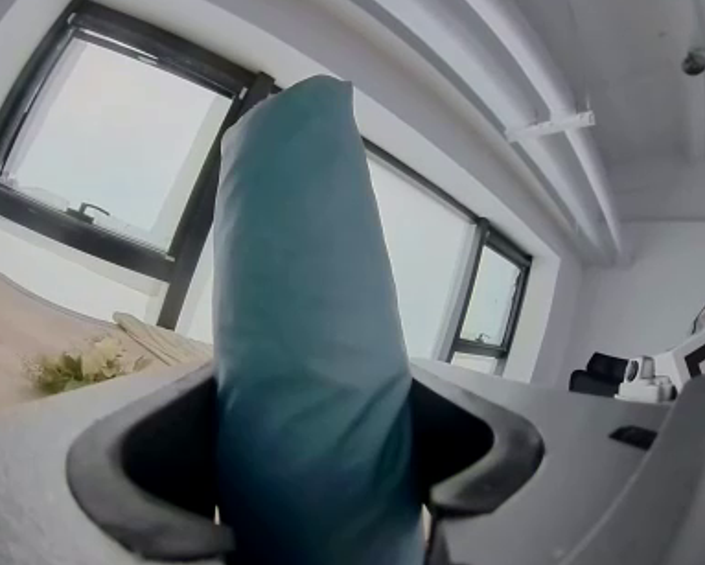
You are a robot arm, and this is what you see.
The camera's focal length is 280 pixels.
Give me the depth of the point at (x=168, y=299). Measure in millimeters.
908

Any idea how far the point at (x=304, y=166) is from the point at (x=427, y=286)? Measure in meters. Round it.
1.80

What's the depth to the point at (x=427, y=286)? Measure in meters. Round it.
1.81

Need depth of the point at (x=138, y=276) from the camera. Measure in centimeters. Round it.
89

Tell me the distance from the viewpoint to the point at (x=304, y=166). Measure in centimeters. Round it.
9

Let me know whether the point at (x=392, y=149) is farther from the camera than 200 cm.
Nope

